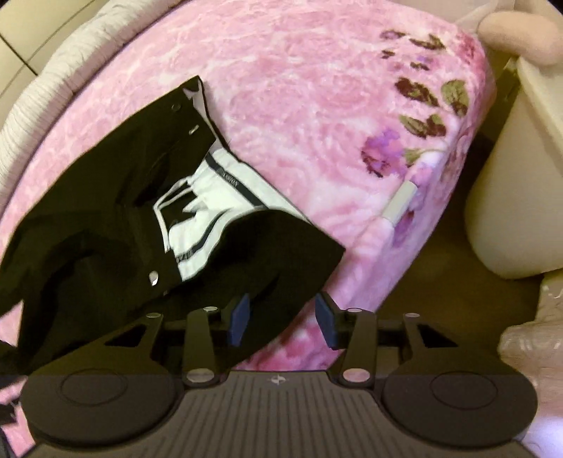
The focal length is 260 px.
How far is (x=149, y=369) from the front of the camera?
0.06 metres

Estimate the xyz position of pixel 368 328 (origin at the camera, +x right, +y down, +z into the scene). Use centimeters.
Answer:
(3.1, 3.0, 8.0)

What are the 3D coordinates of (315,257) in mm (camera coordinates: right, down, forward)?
(28, 13, 191)

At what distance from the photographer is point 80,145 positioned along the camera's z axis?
46.0cm

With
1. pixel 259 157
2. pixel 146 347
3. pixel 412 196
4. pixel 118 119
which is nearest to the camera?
pixel 146 347

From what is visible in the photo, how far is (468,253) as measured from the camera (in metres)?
0.66

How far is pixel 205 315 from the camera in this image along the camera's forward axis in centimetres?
9.5

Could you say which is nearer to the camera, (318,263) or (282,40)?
(318,263)

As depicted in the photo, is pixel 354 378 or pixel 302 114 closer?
pixel 354 378

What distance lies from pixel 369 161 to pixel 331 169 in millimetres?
42

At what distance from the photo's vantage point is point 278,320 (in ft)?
0.61

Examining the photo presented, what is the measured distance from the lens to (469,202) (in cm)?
64.8

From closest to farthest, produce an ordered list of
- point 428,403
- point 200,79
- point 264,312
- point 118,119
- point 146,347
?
point 428,403
point 146,347
point 264,312
point 200,79
point 118,119

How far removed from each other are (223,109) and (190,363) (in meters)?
0.36

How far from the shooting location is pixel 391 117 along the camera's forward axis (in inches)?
10.43

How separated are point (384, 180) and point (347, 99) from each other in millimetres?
125

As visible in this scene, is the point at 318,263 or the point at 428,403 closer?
the point at 428,403

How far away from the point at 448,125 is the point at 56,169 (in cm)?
79.0

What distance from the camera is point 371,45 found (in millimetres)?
315

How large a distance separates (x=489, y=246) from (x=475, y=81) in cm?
50.4

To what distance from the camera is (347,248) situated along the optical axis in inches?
9.25

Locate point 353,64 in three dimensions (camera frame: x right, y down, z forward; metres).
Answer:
(0.111, -0.254, 0.309)

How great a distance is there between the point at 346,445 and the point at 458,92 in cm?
40.2
